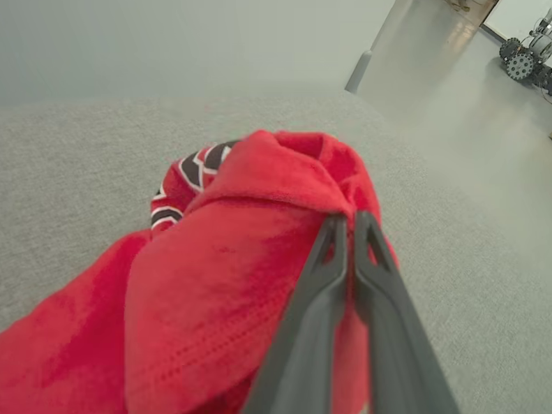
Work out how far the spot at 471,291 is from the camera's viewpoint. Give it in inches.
About 11.3 inches
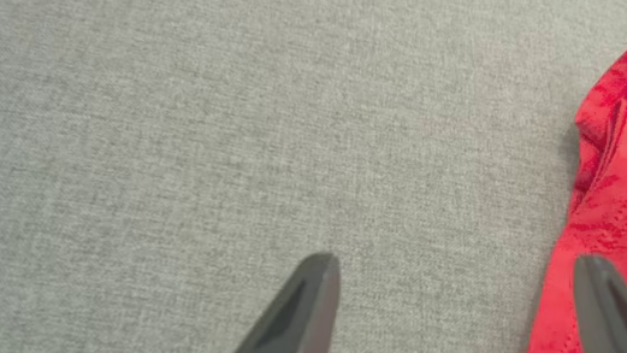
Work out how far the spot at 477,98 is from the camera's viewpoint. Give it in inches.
About 9.2 inches
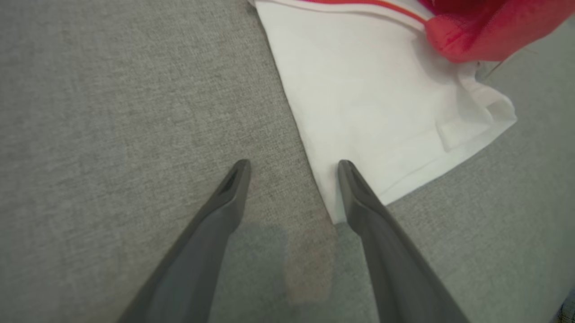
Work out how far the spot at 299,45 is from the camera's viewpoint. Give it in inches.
About 4.6 inches
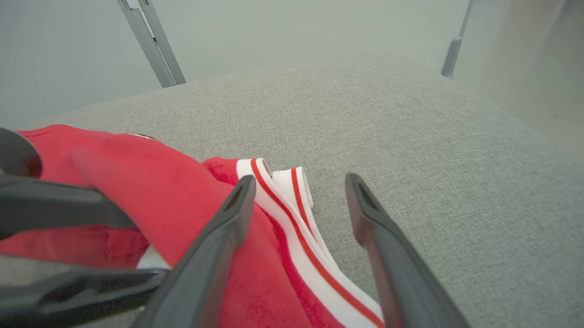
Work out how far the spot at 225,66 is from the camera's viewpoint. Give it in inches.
About 27.8 inches
